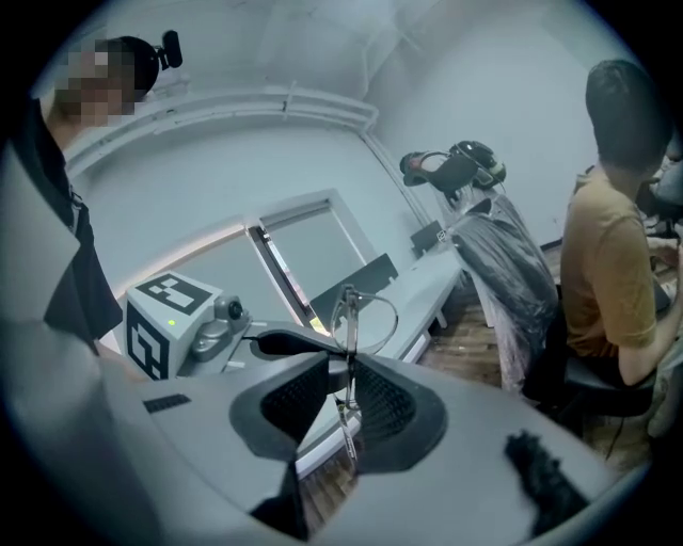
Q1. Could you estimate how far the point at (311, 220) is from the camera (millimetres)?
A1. 1489 mm

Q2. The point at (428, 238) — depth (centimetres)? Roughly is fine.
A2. 178 cm

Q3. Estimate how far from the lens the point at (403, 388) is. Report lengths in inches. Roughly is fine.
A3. 2 in

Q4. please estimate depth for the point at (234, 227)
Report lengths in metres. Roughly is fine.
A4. 1.10 m

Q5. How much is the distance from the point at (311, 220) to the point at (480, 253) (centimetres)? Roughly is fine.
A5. 141 cm

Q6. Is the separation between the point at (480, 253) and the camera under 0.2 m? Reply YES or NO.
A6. NO

